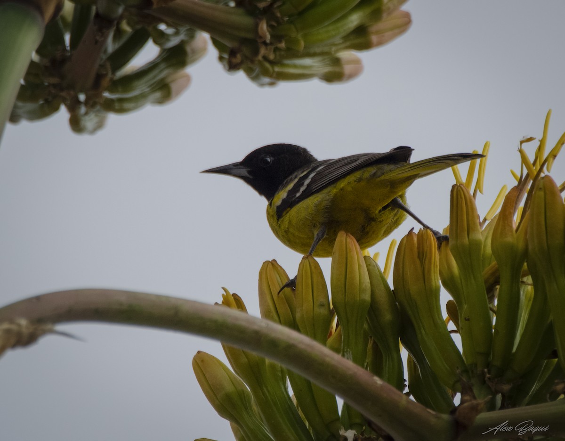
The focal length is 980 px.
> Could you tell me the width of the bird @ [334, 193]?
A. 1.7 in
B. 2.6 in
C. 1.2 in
B. 2.6 in
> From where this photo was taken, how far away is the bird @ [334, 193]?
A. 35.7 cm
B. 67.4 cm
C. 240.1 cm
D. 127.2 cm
B. 67.4 cm
